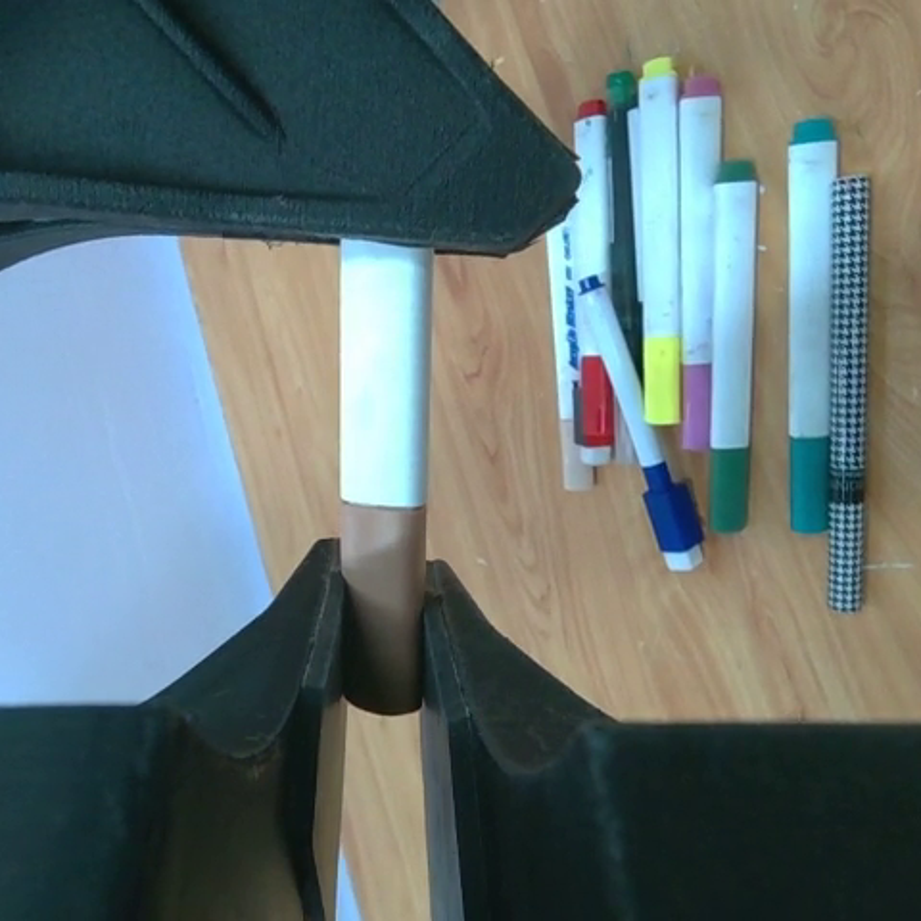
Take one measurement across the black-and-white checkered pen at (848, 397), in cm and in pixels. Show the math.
Actual span ~ 12.8 cm
Edge pixels: (846, 611), (851, 177)
Apparent span = sqrt((851 - 846)**2 + (611 - 177)**2) = 434 px
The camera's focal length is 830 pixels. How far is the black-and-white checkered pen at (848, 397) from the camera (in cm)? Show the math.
Depth = focal length * actual span / apparent span = 830 * 12.8 / 434 = 24.5 cm
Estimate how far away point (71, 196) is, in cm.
10.0
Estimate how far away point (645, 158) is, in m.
0.281
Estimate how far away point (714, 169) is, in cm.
26.8
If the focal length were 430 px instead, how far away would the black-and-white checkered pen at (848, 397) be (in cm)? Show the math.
Depth = focal length * actual span / apparent span = 430 * 12.8 / 434 = 12.7 cm
